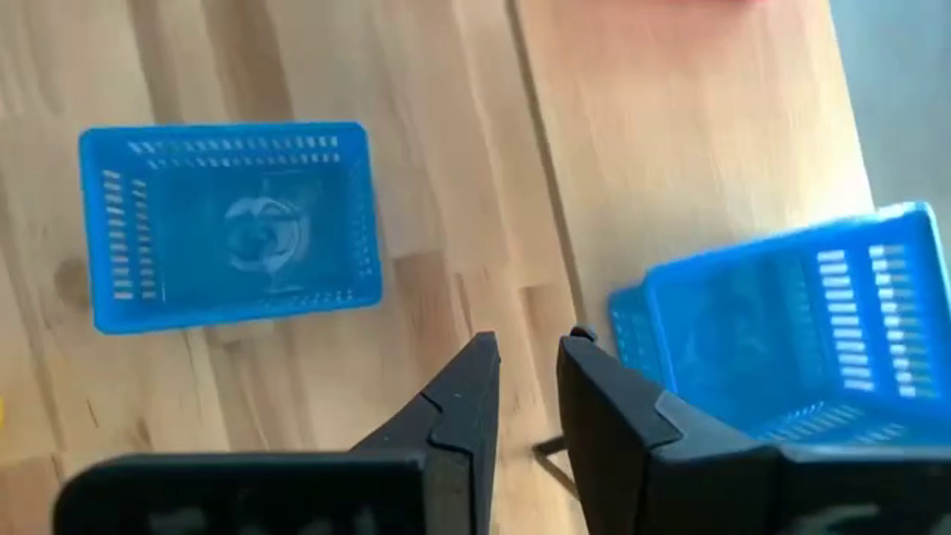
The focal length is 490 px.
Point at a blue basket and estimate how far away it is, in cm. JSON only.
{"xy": [232, 220], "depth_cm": 32.5}
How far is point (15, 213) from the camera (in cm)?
29.1
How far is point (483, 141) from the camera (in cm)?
37.8
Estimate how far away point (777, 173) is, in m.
0.27
